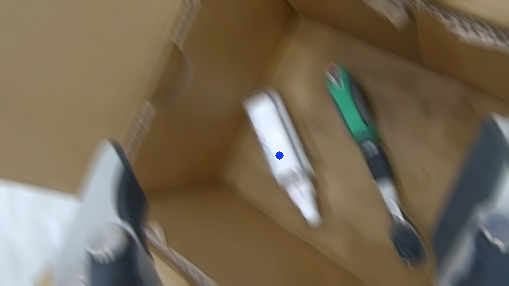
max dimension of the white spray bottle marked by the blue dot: 0.145 meters
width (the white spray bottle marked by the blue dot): 0.040 meters
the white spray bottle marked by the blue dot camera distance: 0.376 meters
